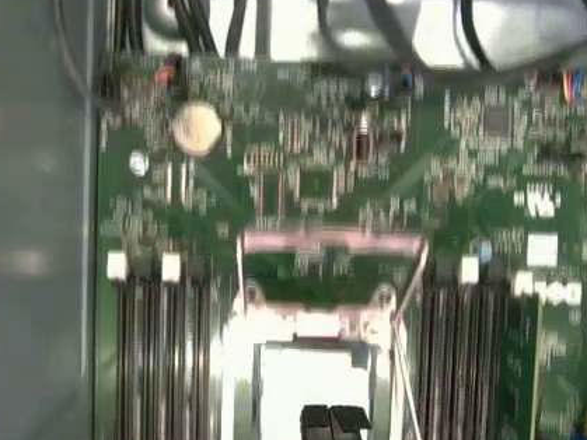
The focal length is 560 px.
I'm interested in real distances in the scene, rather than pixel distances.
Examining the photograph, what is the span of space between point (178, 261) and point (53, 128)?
0.065 metres

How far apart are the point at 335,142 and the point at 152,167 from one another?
7.6 centimetres

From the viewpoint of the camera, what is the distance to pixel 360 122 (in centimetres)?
21.8

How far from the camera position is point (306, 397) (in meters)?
0.226

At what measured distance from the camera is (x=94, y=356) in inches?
9.14

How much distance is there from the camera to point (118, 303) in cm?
22.5

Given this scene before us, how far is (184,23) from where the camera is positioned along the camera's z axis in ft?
0.768

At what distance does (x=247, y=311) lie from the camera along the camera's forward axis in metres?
0.229

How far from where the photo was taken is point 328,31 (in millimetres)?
241

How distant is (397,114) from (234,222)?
8.1cm

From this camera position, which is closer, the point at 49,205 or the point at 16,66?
the point at 16,66

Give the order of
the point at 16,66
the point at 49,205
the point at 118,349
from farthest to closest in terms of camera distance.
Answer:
1. the point at 118,349
2. the point at 49,205
3. the point at 16,66

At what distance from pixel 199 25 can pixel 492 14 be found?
128 mm

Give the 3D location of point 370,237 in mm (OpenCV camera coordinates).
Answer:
(32, 7, 232)

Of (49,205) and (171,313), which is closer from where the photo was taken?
(49,205)

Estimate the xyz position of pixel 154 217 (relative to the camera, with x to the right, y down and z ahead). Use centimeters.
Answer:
(-5.7, -0.1, 22.9)

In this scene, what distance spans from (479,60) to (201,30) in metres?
0.120

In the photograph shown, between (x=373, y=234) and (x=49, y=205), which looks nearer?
(x=49, y=205)

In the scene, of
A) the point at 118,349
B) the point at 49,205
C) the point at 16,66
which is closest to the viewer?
the point at 16,66

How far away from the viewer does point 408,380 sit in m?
0.233

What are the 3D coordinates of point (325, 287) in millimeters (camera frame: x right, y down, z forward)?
(13, 28, 232)

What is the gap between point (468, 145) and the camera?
0.760 ft

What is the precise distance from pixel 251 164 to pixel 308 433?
0.396 feet
